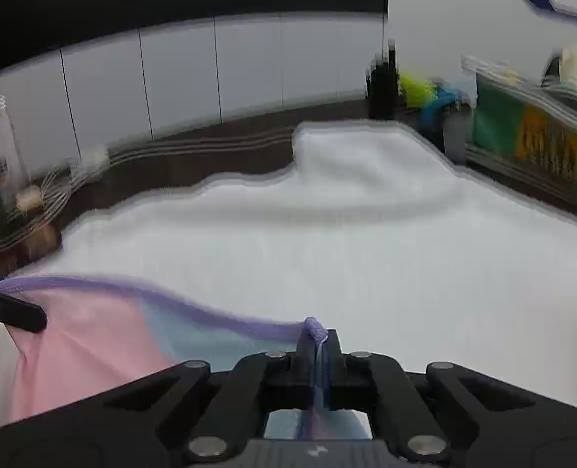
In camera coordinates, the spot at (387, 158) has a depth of 45.8 centimetres.
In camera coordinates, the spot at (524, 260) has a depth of 32.5 centimetres.
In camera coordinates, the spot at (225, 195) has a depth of 41.8 centimetres.
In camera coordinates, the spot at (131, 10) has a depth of 150.8 centimetres.
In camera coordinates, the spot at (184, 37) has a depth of 173.3 centimetres.
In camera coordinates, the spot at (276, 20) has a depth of 192.9 centimetres.
